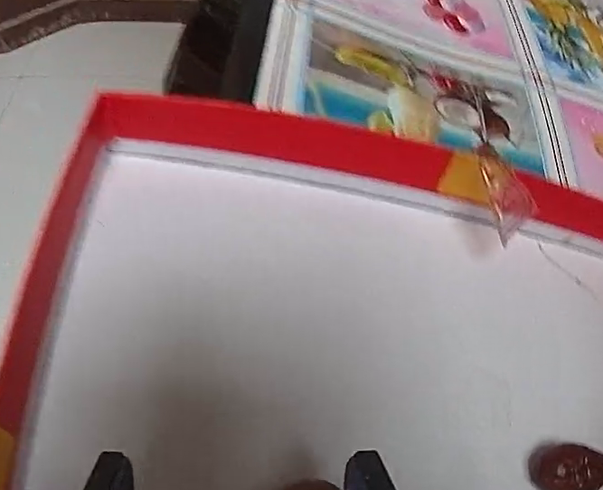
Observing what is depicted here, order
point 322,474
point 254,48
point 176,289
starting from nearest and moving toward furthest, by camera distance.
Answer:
point 322,474
point 176,289
point 254,48

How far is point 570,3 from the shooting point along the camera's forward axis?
365 millimetres

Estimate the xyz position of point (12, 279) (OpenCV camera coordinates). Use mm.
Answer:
(-550, 54, 961)

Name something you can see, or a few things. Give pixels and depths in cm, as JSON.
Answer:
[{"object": "white mat", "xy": [332, 310], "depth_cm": 18.0}, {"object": "dark red date", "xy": [567, 470], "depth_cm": 15.3}]

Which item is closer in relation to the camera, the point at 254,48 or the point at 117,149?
the point at 117,149

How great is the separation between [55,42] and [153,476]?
4.855ft

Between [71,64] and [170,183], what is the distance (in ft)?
4.27

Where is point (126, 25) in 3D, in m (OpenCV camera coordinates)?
(-0.460, -0.618, 1.398)

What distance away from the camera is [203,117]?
0.605 ft

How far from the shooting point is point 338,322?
0.585 feet

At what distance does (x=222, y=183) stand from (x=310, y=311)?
56 mm

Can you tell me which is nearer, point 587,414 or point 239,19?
point 587,414

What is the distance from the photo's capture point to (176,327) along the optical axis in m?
0.17

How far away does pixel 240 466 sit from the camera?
0.483 ft

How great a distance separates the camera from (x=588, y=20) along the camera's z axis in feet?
1.18

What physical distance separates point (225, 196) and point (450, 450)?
0.375 ft

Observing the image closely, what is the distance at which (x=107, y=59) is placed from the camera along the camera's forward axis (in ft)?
4.31

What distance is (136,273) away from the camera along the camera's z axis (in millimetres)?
172
